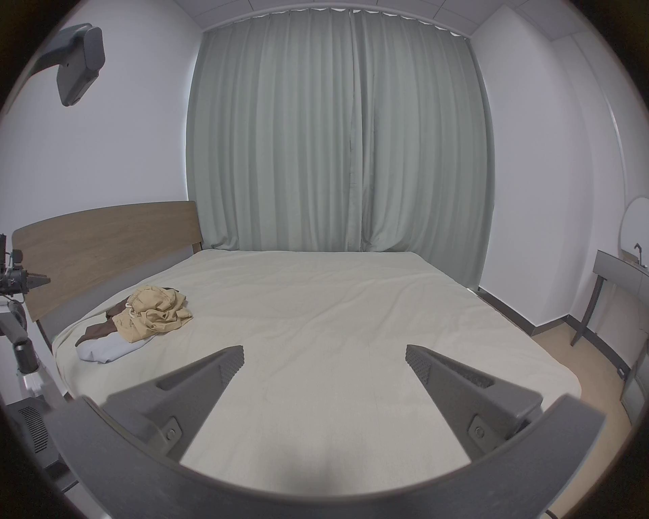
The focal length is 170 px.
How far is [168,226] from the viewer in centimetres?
106.0

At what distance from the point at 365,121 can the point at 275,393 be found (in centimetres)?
162.1

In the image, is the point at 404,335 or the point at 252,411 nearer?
the point at 252,411

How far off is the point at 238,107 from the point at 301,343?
1.776m

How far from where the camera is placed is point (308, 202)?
1358 mm

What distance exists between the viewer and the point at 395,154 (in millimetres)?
1187

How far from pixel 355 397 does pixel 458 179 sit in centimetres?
170.9

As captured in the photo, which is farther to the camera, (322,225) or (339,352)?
(322,225)

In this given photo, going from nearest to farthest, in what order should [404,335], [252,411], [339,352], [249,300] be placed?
[252,411]
[339,352]
[404,335]
[249,300]

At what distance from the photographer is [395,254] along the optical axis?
1.356 meters

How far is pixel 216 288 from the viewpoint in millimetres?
782

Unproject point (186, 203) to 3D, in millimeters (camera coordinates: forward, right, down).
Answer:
(1242, -1203, -493)

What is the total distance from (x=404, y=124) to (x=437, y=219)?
0.821 meters

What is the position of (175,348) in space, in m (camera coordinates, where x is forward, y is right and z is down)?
(0.396, -0.450, 0.267)

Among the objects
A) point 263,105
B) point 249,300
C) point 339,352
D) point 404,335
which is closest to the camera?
point 339,352

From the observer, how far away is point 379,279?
35.49 inches

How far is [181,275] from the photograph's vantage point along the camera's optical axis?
2.959 ft

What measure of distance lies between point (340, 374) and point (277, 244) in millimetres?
1315

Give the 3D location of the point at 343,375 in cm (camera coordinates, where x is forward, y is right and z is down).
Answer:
(36.2, 4.5, 26.8)

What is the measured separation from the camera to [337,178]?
1.317 meters

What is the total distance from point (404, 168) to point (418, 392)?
1.437 m

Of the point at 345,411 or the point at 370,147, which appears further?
the point at 370,147

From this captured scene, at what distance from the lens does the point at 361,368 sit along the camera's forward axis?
1.245 feet
